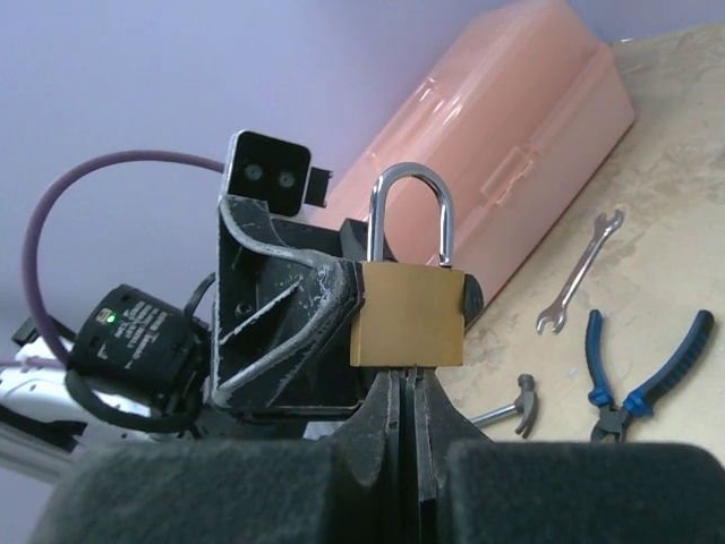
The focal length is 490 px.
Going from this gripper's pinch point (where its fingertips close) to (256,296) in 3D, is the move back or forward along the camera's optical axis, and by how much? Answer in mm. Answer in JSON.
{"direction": "forward", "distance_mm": 68}

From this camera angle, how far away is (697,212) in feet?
1.54

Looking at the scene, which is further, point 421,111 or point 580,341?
point 421,111

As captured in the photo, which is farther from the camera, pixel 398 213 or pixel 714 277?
pixel 398 213

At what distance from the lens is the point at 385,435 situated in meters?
0.09

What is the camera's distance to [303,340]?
0.15 meters

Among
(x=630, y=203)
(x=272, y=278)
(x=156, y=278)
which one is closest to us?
(x=272, y=278)

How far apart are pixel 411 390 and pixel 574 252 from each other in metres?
0.53

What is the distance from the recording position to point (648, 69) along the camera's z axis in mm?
672

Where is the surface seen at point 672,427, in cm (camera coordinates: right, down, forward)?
(25.2, 12.7, 37.1)

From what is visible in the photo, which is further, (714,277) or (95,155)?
(95,155)

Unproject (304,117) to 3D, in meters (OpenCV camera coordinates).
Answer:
(-0.080, -0.218, 0.710)

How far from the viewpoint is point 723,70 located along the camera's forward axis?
55.4 centimetres

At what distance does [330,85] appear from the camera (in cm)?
71.0

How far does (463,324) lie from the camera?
155mm

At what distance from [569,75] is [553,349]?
0.32 metres

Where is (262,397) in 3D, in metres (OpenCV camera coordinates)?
(-0.036, 0.045, 0.182)

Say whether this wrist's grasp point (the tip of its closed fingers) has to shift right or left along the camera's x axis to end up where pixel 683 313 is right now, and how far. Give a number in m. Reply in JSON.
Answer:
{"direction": "right", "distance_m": 0.280}

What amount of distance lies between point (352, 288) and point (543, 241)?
0.54 metres

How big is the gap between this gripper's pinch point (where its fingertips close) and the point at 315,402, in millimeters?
67

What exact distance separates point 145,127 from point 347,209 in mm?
282

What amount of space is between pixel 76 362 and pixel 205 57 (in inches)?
19.96

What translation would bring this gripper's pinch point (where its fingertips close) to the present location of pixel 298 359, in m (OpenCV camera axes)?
(-0.035, 0.000, 0.016)

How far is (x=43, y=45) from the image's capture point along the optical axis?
0.60 m

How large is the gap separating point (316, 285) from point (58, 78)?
619 mm

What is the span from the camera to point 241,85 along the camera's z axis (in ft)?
2.22

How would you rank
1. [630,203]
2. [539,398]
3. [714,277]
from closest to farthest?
[714,277] < [539,398] < [630,203]
